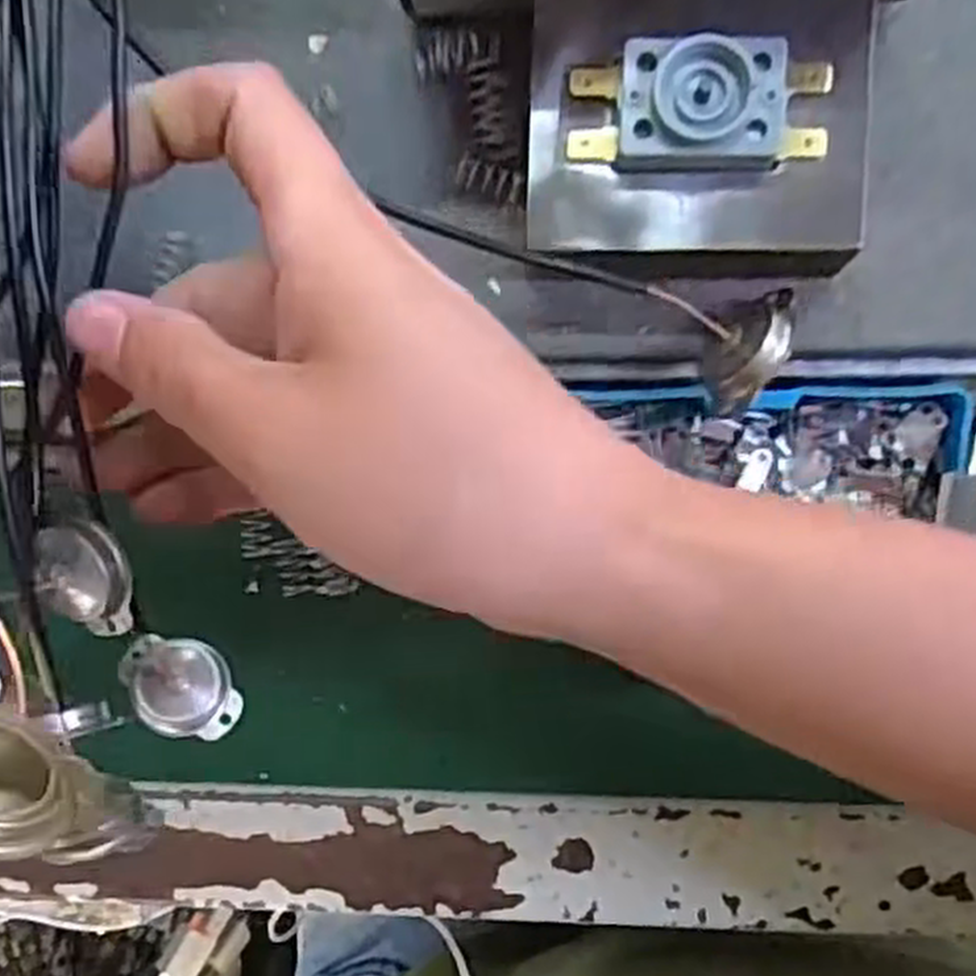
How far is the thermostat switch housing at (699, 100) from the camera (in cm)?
24.0
